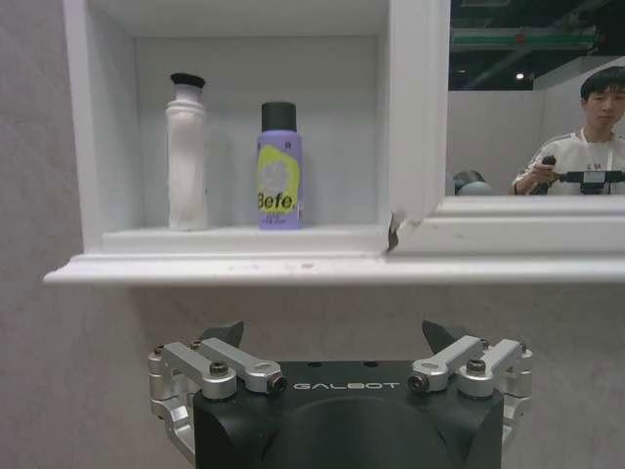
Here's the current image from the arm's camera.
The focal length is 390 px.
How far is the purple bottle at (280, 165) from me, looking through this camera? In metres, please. Approximately 0.365 m.
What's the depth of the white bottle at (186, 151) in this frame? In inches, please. The depth is 14.2 in.
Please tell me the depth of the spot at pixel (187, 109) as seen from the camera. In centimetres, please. It's 35.6 cm away.
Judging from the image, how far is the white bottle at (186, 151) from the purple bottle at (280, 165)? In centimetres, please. 9.0 cm
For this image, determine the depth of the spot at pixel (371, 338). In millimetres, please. Around 465 mm.
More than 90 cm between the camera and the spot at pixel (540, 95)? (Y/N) N
